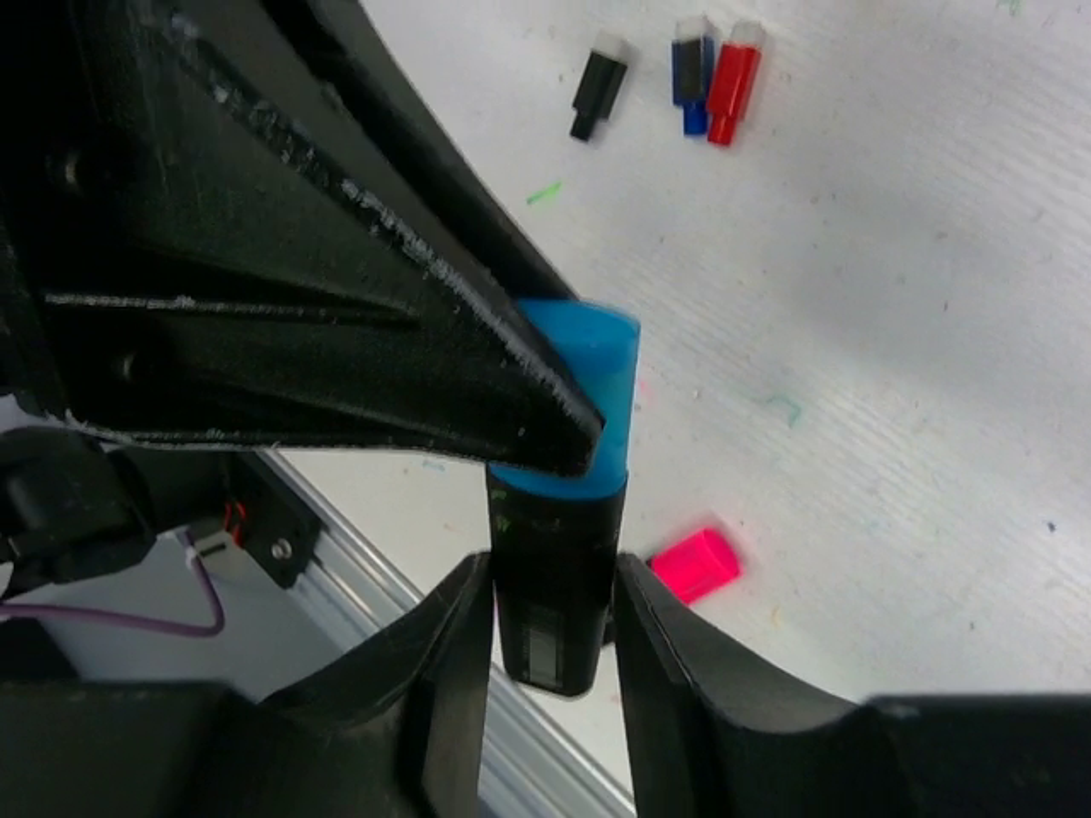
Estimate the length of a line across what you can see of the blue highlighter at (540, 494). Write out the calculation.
Physical span ≈ 2.6 cm
Edges: (487, 487), (623, 505)
Span in the image = √((623 − 487)² + (505 − 487)²) = 137 px
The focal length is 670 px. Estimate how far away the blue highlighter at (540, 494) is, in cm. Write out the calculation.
Distance from the camera = focal length × physical span / span in the image = 670 × 2.6 / 137 = 12.7 cm
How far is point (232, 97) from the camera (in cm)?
7.4
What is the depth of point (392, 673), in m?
0.083
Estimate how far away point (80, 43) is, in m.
0.075
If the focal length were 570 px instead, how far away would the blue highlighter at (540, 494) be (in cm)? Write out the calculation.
Distance from the camera = focal length × physical span / span in the image = 570 × 2.6 / 137 = 10.8 cm
